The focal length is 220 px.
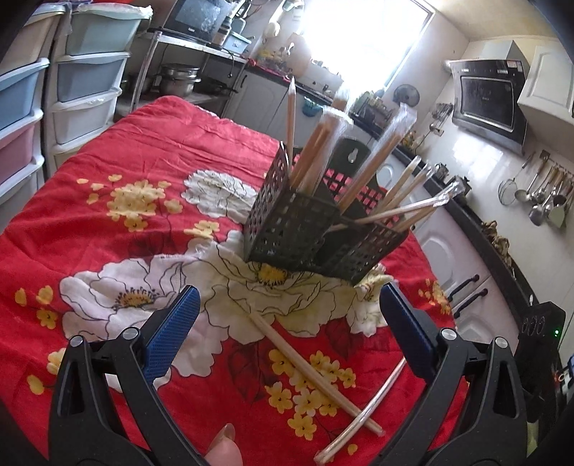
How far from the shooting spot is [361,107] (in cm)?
200.4

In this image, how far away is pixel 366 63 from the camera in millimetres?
1808

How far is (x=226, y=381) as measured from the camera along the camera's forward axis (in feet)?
0.460

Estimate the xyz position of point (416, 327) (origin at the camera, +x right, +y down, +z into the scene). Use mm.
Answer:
(53, 40, 72)

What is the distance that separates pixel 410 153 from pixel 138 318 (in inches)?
65.17

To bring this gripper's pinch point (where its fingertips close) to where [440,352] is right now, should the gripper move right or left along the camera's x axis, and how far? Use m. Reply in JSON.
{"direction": "right", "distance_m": 0.057}

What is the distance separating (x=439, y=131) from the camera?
5.316 feet

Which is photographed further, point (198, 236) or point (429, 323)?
point (198, 236)

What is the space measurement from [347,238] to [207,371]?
0.642 feet

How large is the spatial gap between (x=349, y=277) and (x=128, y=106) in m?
1.080

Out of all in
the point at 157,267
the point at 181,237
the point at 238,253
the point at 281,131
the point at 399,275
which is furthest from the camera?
the point at 281,131

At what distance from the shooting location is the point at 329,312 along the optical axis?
240mm

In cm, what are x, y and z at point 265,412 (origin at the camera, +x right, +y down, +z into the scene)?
(-1.7, 14.7, 13.2)

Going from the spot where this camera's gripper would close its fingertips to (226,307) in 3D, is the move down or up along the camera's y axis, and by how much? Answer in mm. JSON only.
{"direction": "down", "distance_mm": 38}

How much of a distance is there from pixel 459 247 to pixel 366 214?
1.894ft

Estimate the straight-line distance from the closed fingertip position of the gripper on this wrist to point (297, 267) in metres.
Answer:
0.131

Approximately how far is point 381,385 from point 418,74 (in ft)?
9.053

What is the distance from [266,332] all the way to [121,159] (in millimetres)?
303

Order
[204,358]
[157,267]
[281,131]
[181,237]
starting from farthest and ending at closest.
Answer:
[281,131] → [181,237] → [157,267] → [204,358]

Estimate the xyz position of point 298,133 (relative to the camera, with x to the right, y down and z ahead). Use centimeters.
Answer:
(10.7, -82.1, 179.4)

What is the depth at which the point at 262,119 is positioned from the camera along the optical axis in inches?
69.28

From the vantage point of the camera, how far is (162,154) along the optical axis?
0.301m

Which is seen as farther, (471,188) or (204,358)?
(471,188)

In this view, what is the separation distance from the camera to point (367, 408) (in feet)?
0.531

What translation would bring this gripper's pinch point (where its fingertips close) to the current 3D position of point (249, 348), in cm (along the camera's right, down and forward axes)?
(-3.2, 7.1, 4.3)

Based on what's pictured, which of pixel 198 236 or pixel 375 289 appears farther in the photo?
pixel 375 289

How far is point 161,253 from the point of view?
197mm
